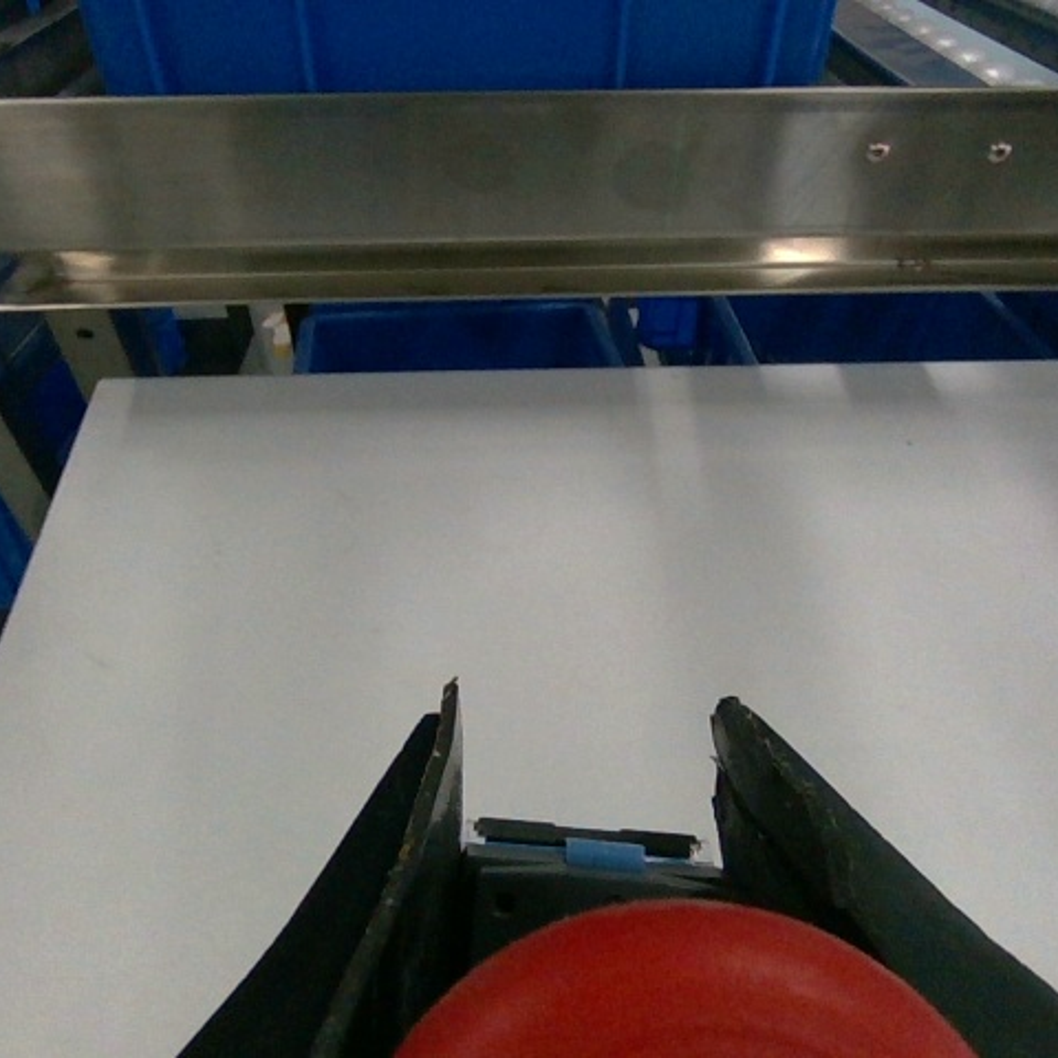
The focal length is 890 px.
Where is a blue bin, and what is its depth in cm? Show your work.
Location: (155, 45)
Opposite edges: (93, 47), (825, 47)
Apparent span = 825 - 93 = 732 px
True span ≈ 31.3 cm
Depth = focal length × true span / apparent span = 890 × 31.3 / 732 = 38.1 cm
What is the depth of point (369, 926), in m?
0.067
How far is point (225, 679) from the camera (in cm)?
39.2
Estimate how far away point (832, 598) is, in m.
0.426
